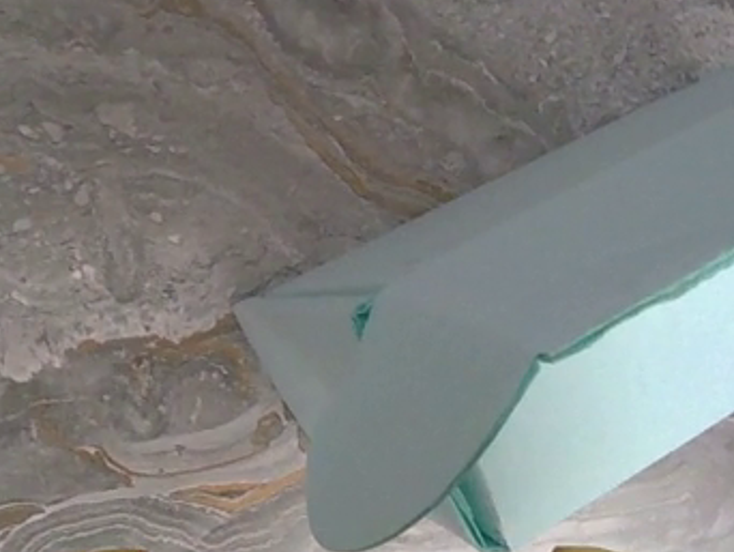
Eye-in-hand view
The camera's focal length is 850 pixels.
[request] Which has the larger depth value, the surface at (591, 56) or the surface at (46, 78)? Reply in plain English.
[reply] Of the two, the surface at (591, 56) and the surface at (46, 78), the farther is the surface at (591, 56).
[request] Which has the larger depth value, the surface at (82, 538) or the surface at (696, 409)? Reply in plain English.
[reply] Of the two, the surface at (82, 538) and the surface at (696, 409), the farther is the surface at (82, 538).
[request] Which has the larger depth value, the surface at (198, 155) or the surface at (668, 477)? Reply in plain English.
[reply] Of the two, the surface at (198, 155) and the surface at (668, 477), the farther is the surface at (668, 477).
[request] Depth reading at the surface at (531, 106)? Reply in plain English.
[reply] Seen from the camera, the surface at (531, 106) lies at a depth of 241 mm.
[request] Can you measure the surface at (668, 477) to the surface at (46, 78)? Reply in plain English.
[reply] The straight-line distance between the surface at (668, 477) and the surface at (46, 78) is 202 mm.
[request] Please compute the straight-line distance between the surface at (531, 106) and the surface at (198, 155). Reply in plain English.
[reply] The vector from the surface at (531, 106) to the surface at (198, 155) has a length of 95 mm.
[request] distance the surface at (591, 56) and the surface at (696, 409)
Reply in plain English.
[reply] The surface at (591, 56) and the surface at (696, 409) sit about 148 mm from each other.
